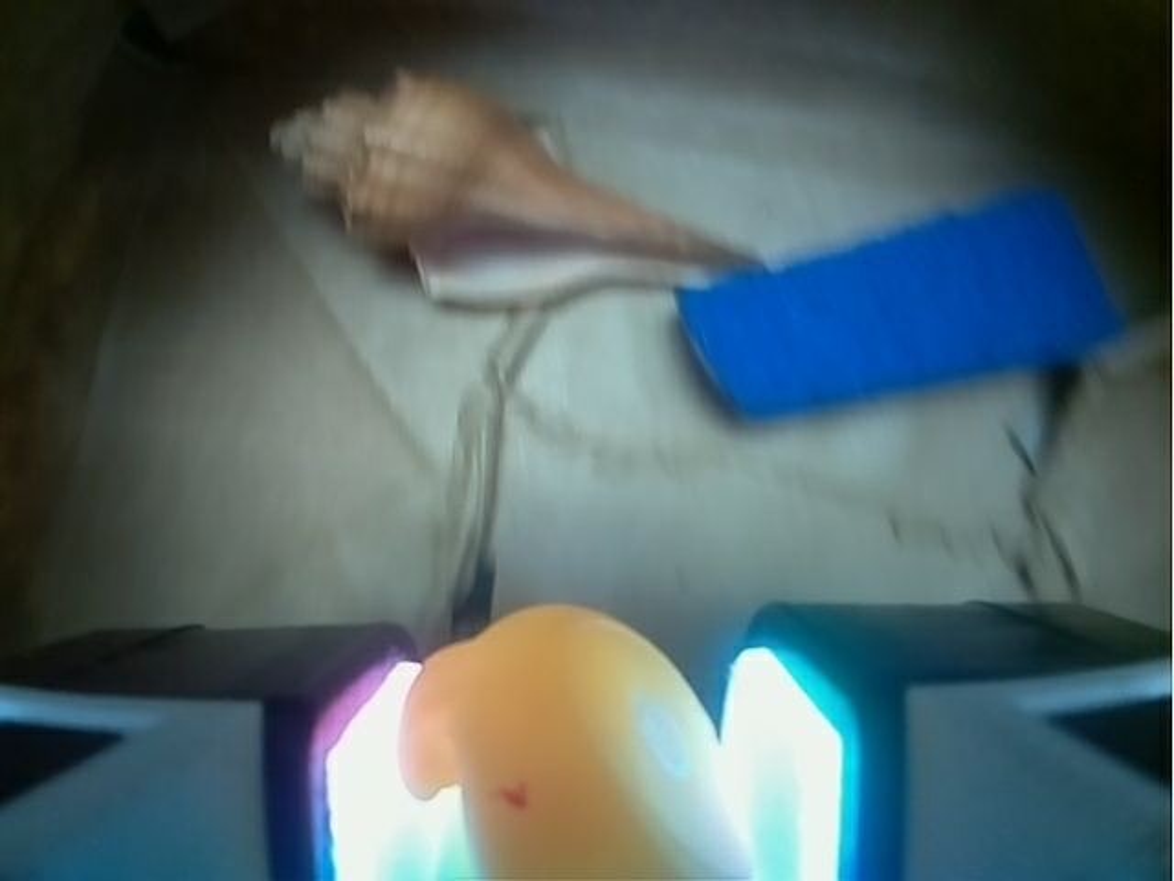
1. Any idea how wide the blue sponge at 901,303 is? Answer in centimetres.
2.5 cm
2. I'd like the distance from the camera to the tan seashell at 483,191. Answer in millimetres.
98 mm
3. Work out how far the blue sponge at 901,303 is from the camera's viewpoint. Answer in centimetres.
9.3 cm
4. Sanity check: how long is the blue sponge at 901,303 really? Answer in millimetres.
66 mm
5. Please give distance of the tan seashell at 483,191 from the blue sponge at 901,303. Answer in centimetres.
6.9 cm
